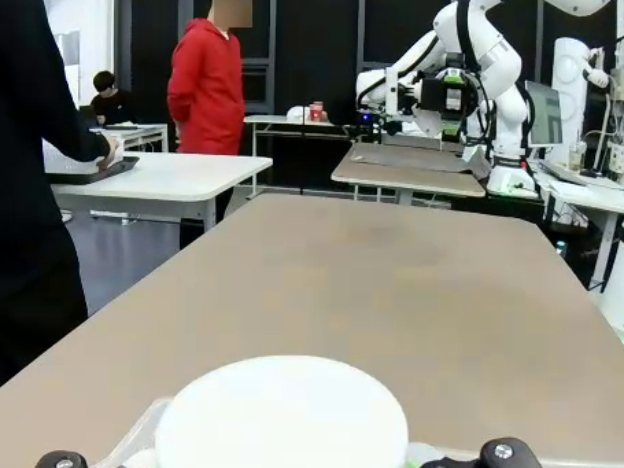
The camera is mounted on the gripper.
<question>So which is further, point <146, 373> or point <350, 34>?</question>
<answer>point <350, 34></answer>
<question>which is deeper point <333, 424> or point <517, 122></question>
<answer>point <517, 122></answer>
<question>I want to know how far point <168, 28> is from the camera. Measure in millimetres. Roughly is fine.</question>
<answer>4830mm</answer>
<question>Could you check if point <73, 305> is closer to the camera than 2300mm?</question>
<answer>yep</answer>
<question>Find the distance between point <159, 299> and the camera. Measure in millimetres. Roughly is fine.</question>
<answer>538mm</answer>
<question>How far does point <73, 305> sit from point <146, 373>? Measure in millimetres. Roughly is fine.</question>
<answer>831mm</answer>
